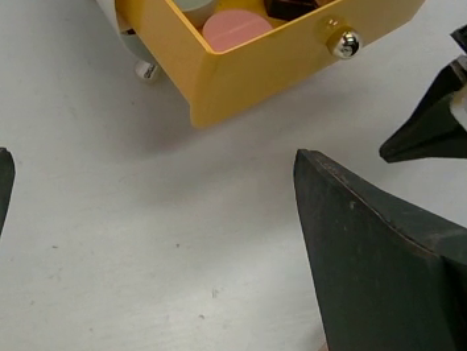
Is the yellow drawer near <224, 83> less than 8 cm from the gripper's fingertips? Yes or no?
No
